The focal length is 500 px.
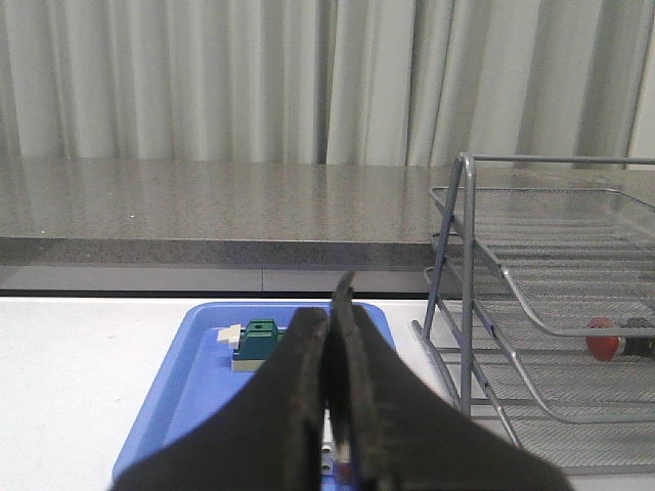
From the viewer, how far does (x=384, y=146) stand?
1.17m

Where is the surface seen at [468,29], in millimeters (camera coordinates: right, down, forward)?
(304, -425, 1103)

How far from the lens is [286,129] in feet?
3.88

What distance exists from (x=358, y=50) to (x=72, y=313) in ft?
2.56

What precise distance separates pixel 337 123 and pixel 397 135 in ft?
0.46

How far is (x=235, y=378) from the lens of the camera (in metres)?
0.57

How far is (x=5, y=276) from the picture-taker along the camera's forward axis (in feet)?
2.46

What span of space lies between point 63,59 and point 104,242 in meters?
0.62

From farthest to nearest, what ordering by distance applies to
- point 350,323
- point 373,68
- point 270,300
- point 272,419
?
point 373,68 → point 270,300 → point 350,323 → point 272,419

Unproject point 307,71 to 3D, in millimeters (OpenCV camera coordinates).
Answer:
(-45, -336, 1105)

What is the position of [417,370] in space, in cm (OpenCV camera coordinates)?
(10.6, 17.4, 60.3)

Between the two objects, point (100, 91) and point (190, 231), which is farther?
point (100, 91)

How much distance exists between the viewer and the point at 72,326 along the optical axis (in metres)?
0.67

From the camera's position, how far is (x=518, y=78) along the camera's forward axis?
1145 mm

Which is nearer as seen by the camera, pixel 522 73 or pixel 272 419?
pixel 272 419

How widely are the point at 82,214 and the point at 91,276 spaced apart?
5.44 inches

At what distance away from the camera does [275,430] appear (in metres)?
0.06

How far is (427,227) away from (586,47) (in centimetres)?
65.9

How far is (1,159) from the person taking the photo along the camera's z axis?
3.885ft

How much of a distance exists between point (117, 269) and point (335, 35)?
0.67 meters

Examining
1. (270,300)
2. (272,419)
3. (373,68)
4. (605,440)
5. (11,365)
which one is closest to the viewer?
(272,419)

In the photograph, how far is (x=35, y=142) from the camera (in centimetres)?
119.3

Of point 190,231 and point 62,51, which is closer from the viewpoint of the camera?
point 190,231
